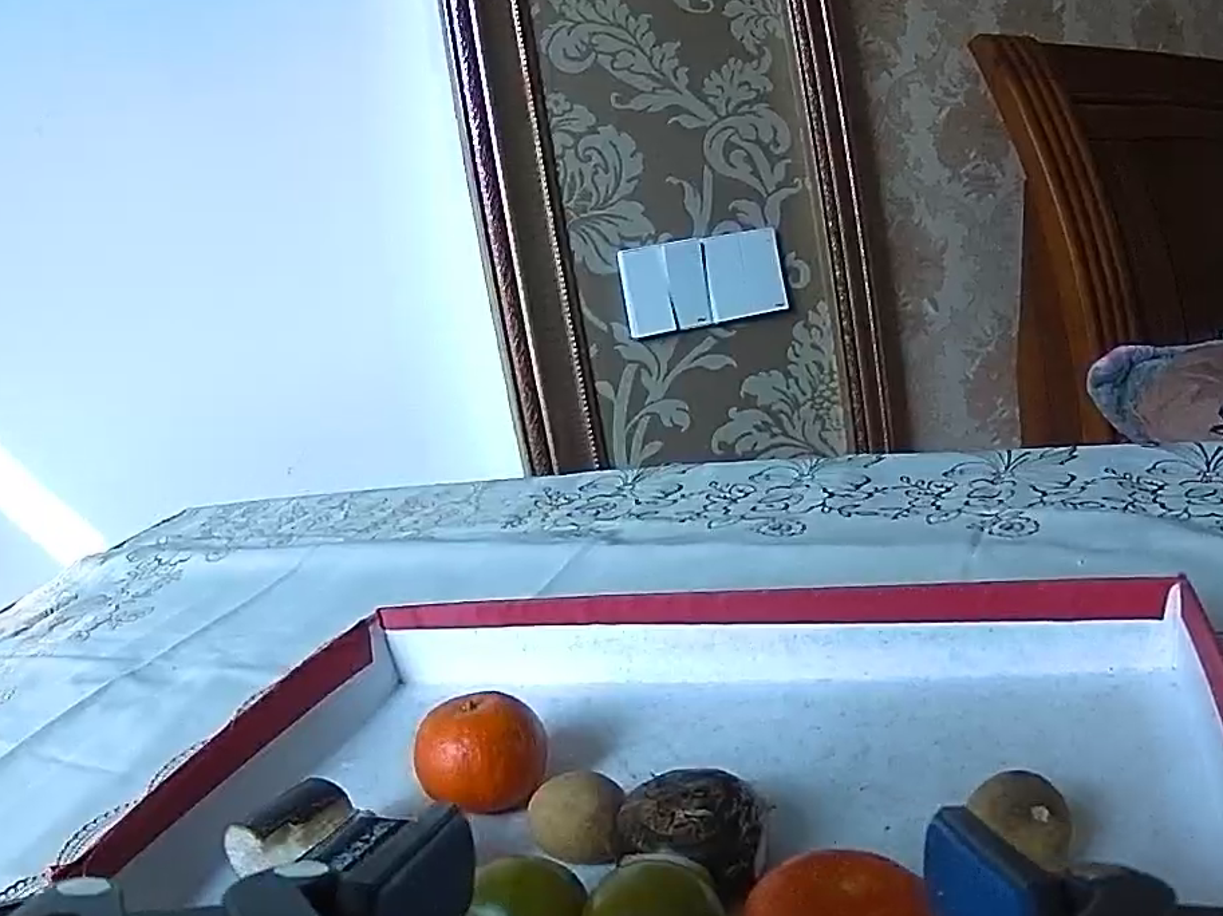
Operator: Distance of the red-rimmed white tray from the lens? I need it in mm. No need to be exact.
Robot: Approximately 335 millimetres.
Operator: How far should the jaws open to grab the orange seen at x=477, y=749? I need it in mm. No need to be exact.
Robot: Looks like 43 millimetres.
